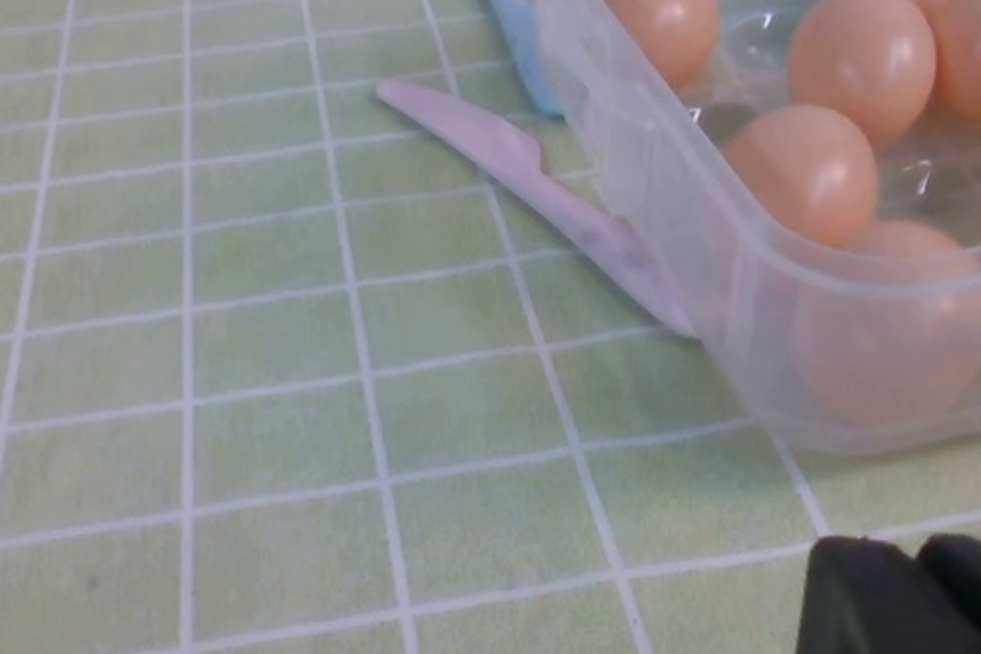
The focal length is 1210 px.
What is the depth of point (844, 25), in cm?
35.7
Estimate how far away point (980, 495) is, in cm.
27.7
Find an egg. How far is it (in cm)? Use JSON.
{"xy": [862, 51], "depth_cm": 35.1}
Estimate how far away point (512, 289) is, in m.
0.348
